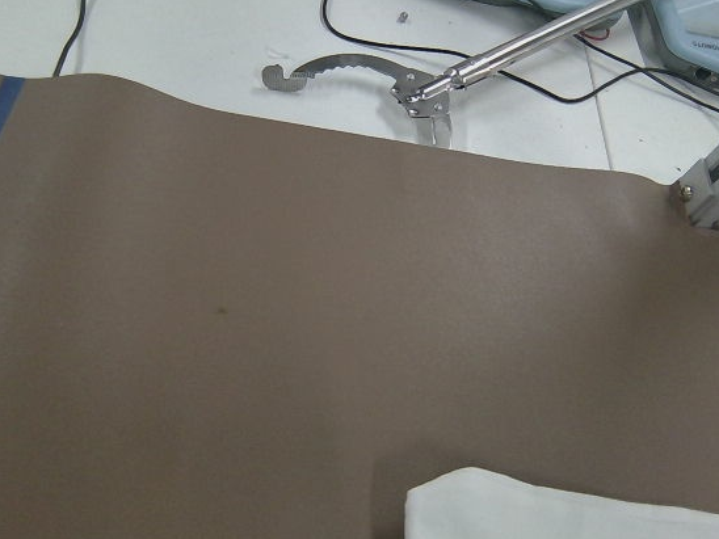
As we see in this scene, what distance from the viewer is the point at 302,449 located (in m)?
0.245

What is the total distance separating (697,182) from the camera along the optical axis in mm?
335

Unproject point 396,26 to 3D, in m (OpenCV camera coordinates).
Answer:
(0.034, -0.221, 0.557)

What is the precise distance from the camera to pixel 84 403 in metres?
0.239

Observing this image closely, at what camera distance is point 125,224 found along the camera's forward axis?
0.925 feet

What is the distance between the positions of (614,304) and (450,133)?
0.711ft

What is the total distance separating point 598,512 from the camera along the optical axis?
250mm

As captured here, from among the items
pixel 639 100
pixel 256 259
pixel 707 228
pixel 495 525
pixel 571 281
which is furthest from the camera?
pixel 639 100

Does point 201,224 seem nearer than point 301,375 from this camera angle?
No

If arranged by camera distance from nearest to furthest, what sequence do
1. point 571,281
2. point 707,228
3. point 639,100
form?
1. point 571,281
2. point 707,228
3. point 639,100

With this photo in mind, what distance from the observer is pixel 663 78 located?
0.588 meters

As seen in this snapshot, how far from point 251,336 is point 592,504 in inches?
6.30

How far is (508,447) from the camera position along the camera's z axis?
26.1 centimetres

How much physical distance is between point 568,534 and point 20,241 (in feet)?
0.859

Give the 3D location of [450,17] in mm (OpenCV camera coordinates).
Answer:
(86, -238, 577)

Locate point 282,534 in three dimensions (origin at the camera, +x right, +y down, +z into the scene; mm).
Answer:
(-29, 99, 228)

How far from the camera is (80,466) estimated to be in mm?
228

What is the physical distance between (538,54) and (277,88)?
10.06 inches

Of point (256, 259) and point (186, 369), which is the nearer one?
point (186, 369)

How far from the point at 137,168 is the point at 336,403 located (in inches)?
5.89

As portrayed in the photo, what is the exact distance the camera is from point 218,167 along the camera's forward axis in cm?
30.8

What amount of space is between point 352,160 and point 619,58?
0.399 metres

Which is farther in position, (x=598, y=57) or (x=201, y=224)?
(x=598, y=57)
